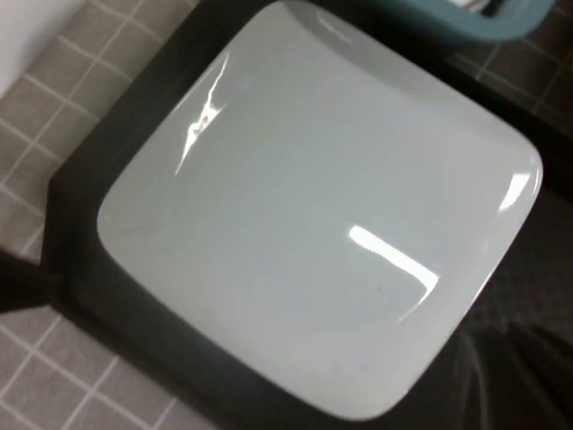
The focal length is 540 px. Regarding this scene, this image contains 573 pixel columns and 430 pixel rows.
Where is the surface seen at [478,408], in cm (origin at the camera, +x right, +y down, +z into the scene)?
(3.1, 3.1, 8.6)

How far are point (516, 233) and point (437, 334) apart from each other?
0.315ft

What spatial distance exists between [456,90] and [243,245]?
19.1 cm

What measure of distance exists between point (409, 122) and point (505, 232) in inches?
3.98

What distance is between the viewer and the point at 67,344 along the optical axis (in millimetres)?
370

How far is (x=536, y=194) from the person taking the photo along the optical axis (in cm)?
36.4

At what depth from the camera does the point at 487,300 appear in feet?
1.21

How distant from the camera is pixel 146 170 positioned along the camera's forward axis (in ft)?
1.27

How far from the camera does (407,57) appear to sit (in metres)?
0.40

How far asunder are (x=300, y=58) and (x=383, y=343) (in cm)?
21.3

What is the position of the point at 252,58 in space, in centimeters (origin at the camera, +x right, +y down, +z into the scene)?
(-2.5, -11.6, 40.3)

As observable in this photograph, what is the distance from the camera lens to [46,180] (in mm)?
397

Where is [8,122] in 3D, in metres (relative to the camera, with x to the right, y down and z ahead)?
(-0.204, -0.068, 0.407)

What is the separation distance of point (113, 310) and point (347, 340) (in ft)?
0.53

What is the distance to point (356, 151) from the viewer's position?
392 millimetres

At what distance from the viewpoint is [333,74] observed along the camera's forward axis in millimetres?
401

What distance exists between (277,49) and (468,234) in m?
0.19

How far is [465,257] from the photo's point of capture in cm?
36.0
